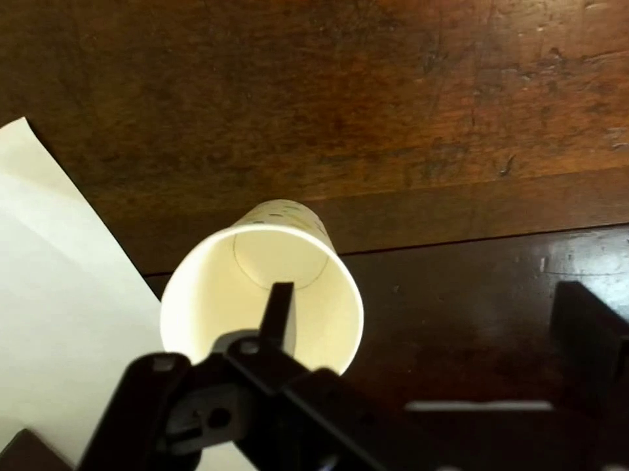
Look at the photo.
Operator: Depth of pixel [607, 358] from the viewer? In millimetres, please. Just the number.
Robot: 125
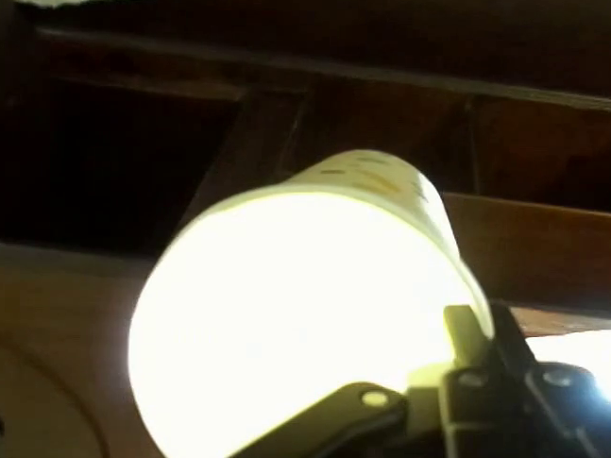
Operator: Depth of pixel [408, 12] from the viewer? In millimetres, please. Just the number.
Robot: 489
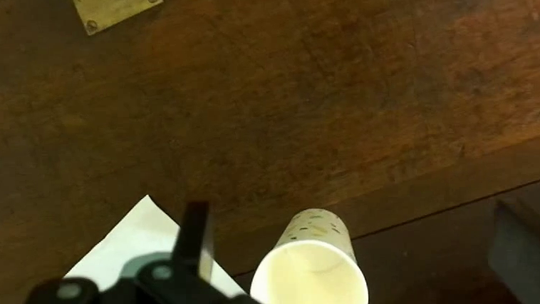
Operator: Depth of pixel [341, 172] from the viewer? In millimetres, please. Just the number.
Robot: 470
